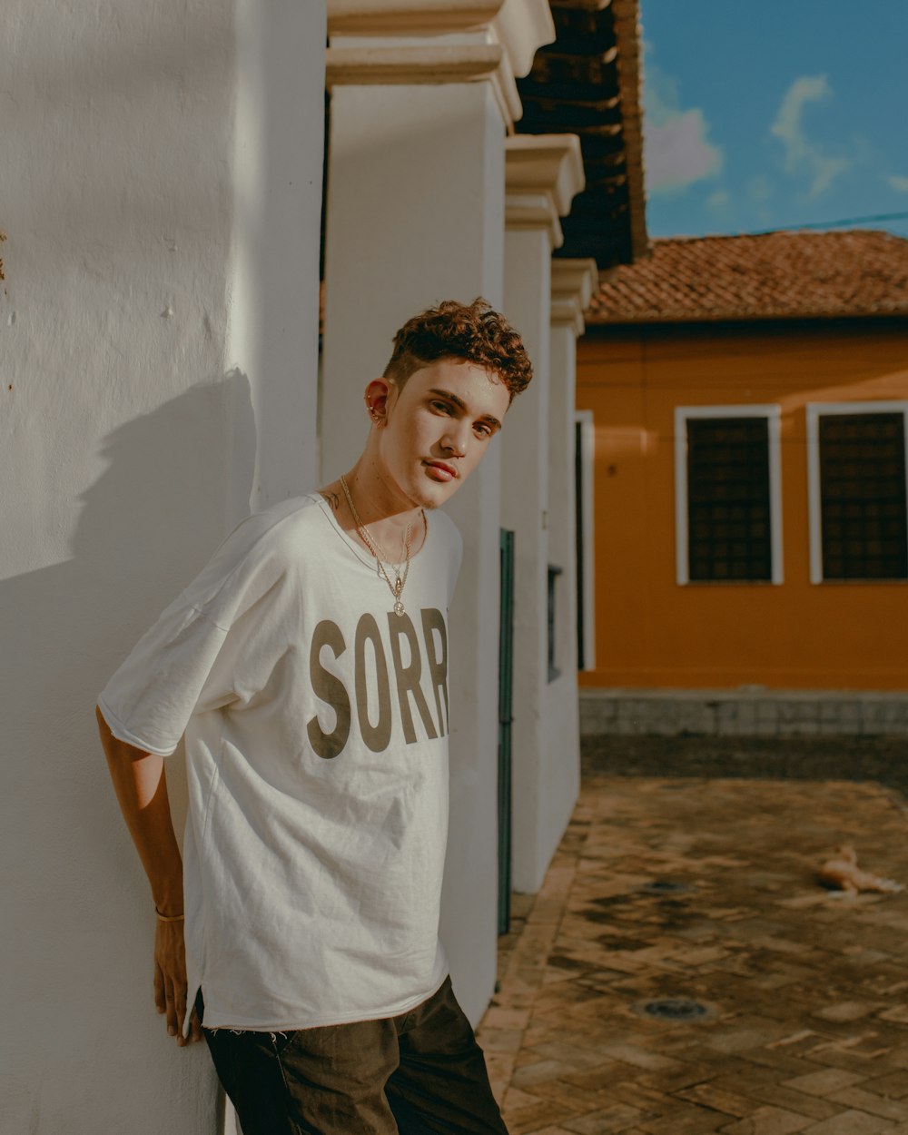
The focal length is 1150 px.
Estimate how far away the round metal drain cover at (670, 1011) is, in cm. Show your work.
Edge pixels: (636, 1009), (713, 1009)
True span ≈ 28.9 cm
Span in the image = 713 − 636 = 77 px
Distance = focal length × true span / span in the image = 1150 × 28.9 / 77 = 431.6 cm
